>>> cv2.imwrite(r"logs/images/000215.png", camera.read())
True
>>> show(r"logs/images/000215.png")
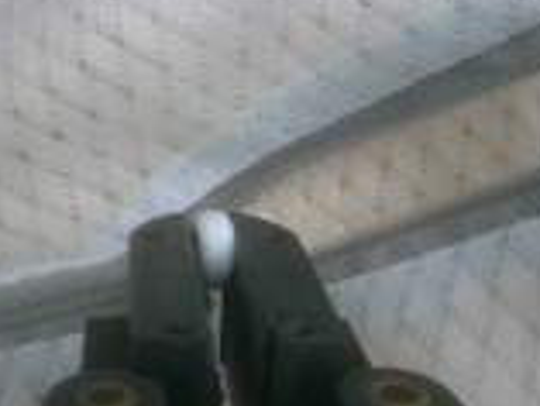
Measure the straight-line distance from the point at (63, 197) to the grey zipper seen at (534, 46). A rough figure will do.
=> Approx. 9 cm
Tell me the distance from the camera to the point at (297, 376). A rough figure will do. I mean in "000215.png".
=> Approx. 7 cm
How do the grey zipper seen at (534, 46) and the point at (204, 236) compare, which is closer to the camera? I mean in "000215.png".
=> The point at (204, 236)
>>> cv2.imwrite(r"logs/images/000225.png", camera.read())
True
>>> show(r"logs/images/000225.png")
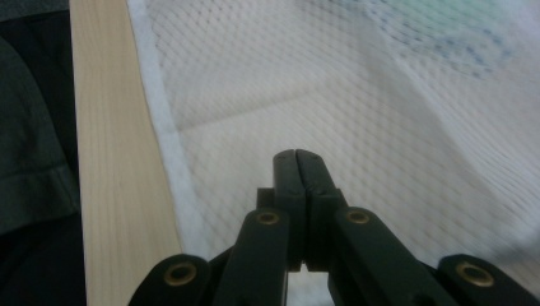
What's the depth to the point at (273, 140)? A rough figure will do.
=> Approx. 16 cm
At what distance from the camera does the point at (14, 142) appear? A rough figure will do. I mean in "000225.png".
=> Approx. 21 cm
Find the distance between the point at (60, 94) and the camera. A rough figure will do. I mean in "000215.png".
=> Approx. 13 cm
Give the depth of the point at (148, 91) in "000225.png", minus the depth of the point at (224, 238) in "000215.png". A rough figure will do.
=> 7 cm
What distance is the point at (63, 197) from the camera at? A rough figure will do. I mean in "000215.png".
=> Approx. 12 cm
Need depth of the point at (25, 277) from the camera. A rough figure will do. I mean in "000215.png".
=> Approx. 10 cm
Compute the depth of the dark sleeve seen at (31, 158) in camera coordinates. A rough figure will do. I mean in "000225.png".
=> Approx. 21 cm
